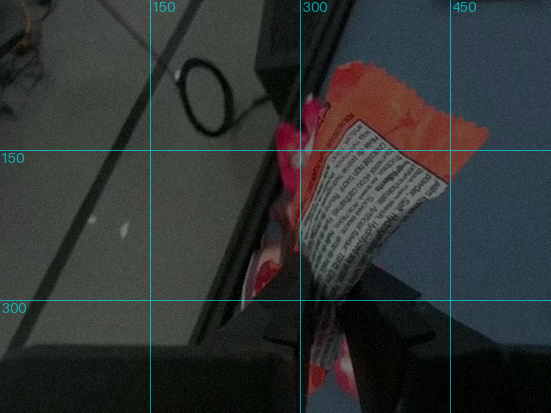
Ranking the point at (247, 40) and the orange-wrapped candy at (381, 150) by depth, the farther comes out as the point at (247, 40).
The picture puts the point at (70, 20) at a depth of two hundred three centimetres.
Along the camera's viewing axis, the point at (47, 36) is two hundred four centimetres out.
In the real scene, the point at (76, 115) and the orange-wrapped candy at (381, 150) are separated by one hundred ninety-five centimetres, point to point.
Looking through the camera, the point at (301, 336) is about six centimetres away.
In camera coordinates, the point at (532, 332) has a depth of twenty-four centimetres.
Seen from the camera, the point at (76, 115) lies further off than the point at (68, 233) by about twenty-four centimetres.
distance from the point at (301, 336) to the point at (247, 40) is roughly one hundred sixty-five centimetres
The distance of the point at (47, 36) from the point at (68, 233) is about one hundred twenty-three centimetres.
